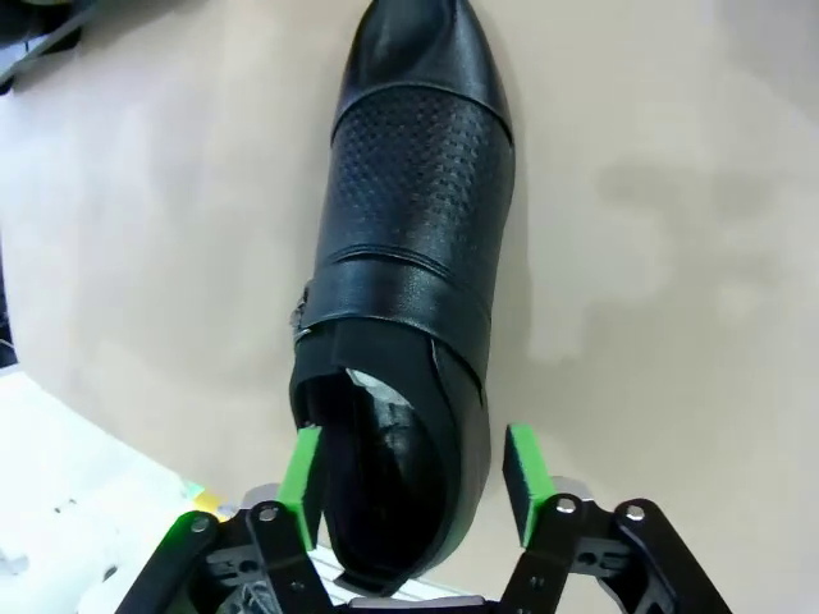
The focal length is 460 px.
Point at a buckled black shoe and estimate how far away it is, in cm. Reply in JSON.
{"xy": [390, 319], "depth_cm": 14.7}
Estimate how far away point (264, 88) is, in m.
0.245
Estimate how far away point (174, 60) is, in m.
0.270
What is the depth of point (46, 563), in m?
0.383
